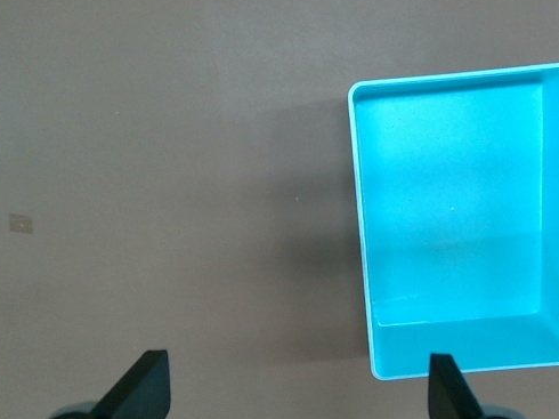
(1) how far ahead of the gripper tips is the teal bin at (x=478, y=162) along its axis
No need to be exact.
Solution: 0.38 m along the approach axis.
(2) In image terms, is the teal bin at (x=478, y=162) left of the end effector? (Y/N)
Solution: N
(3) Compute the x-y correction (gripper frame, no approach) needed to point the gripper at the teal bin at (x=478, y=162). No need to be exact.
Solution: You'd move 0.19 m to the right and 0.07 m up.
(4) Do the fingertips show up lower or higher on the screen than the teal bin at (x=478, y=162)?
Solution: In the camera image, the fingertips appear lower than the teal bin at (x=478, y=162).
